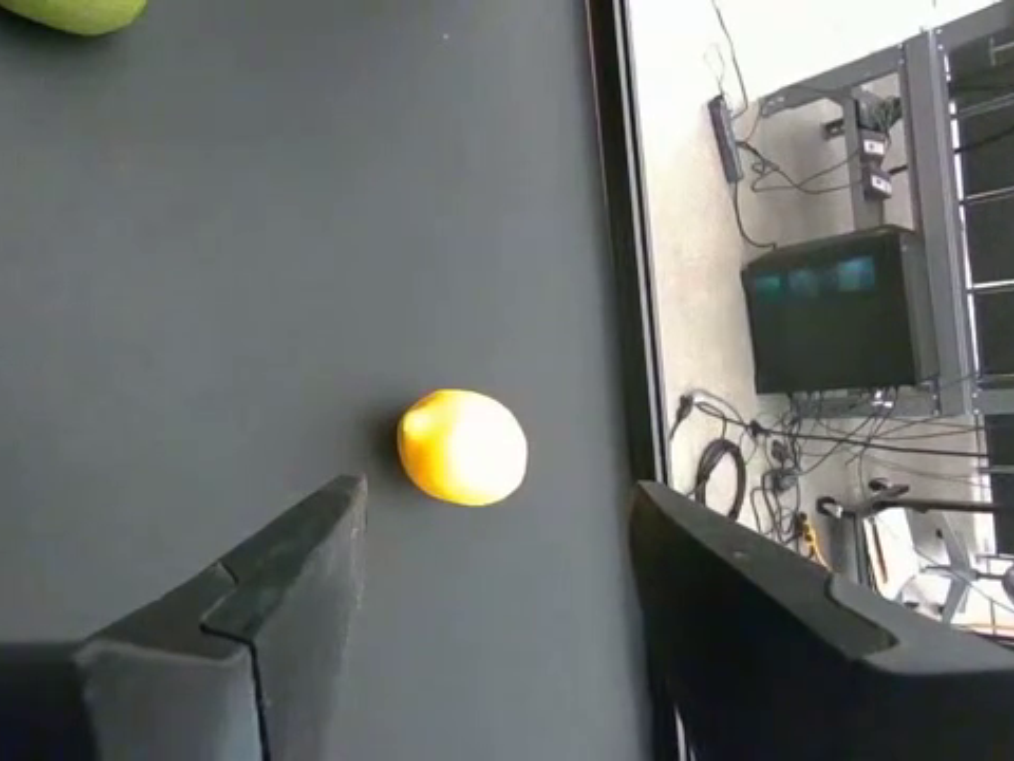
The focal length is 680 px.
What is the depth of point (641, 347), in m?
0.450
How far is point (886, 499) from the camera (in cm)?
274.4
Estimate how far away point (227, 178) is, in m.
0.288
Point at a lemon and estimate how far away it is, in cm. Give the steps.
Pixel: (461, 434)
Opposite edges: (397, 434), (526, 460)
Size in the image = √((526 − 397)² + (460 − 434)²) = 132 px
Actual size ≈ 6.3 cm
Depth = focal length × actual size / size in the image = 680 × 6.3 / 132 = 32.5 cm
